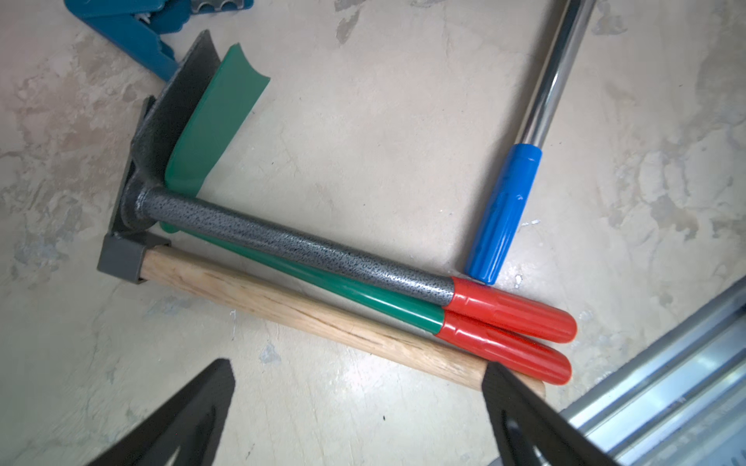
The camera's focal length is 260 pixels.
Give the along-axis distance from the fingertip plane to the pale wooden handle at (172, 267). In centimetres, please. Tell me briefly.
10.0 centimeters ahead.
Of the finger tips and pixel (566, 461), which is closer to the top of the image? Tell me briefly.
The finger tips are nearer the top of the image than pixel (566, 461).
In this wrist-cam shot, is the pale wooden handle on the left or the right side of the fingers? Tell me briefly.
Left!
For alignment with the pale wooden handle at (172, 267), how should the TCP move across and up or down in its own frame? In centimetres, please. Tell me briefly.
Move 14.3 centimeters left and 2.7 centimeters down.
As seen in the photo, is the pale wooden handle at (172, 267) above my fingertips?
Yes.
